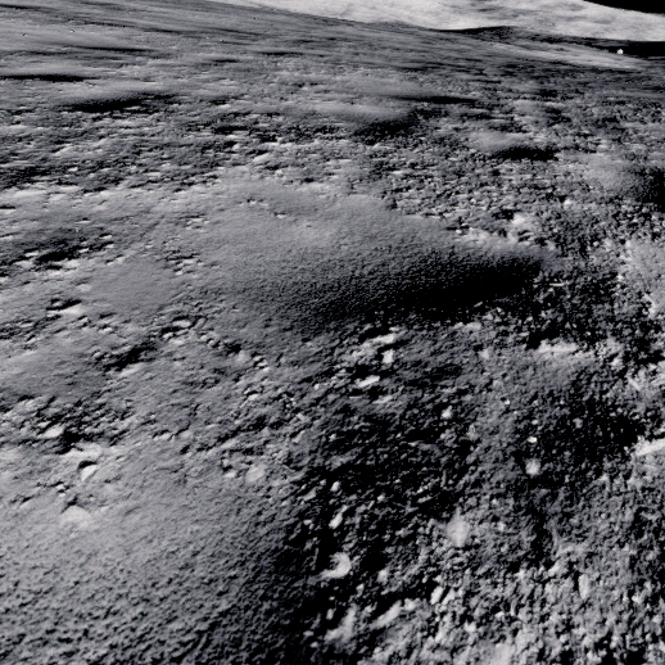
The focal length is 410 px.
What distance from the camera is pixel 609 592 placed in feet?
2.63

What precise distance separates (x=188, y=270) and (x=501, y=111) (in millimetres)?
4510

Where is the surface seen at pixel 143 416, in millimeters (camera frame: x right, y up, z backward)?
(-479, -216, -1067)

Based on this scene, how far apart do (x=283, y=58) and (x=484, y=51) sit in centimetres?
979

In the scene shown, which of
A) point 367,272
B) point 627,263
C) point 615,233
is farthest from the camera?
point 615,233

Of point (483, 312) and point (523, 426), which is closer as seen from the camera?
point (523, 426)

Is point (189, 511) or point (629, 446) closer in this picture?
point (189, 511)

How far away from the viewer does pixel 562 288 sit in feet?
5.67

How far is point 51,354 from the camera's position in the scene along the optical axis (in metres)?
1.21

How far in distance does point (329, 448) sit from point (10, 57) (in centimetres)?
542

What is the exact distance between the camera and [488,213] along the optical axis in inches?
90.2

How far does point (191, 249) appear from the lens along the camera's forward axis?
173 centimetres

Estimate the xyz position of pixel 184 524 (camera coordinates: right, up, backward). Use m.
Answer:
(-0.31, -0.40, -0.86)

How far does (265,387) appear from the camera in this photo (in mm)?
1172

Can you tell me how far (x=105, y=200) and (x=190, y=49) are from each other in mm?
5138

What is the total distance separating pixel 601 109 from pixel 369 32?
33.3 feet

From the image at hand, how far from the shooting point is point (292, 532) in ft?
2.83

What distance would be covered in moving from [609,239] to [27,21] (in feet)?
25.5

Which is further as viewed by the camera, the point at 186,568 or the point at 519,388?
the point at 519,388

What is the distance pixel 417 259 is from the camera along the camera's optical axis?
1.81 m

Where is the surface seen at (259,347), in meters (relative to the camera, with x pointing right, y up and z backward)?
(-0.22, -0.05, -1.30)

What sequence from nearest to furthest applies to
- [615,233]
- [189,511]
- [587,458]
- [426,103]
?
[189,511] → [587,458] → [615,233] → [426,103]

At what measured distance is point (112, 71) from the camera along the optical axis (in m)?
4.25
